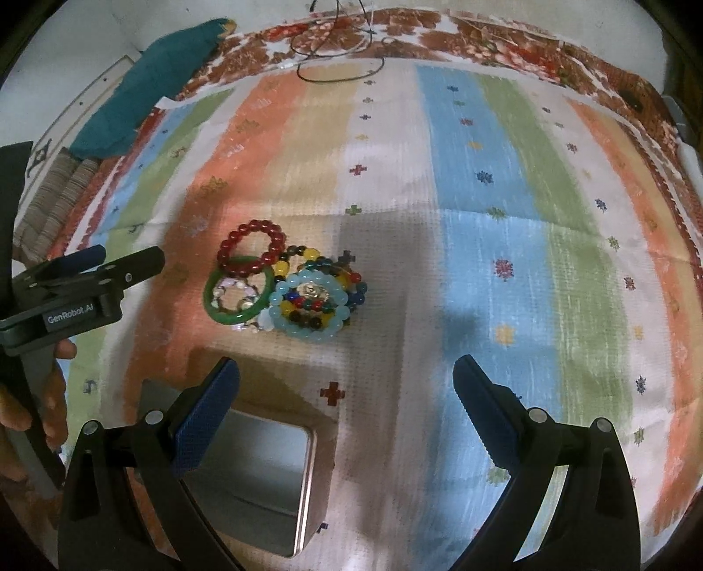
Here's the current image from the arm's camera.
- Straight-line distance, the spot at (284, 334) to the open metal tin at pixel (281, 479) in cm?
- Looks like 12.4 cm.
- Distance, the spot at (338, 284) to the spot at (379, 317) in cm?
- 4.3 cm
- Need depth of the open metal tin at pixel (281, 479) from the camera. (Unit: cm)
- Approximately 12.0 cm.
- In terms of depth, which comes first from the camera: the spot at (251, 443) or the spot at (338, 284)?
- the spot at (251, 443)
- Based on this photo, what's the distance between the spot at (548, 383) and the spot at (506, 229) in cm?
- Roughly 14.7 cm in a straight line.
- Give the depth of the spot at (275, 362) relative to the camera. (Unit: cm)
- 21.3 cm.
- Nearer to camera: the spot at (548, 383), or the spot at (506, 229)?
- The closer one is the spot at (548, 383).
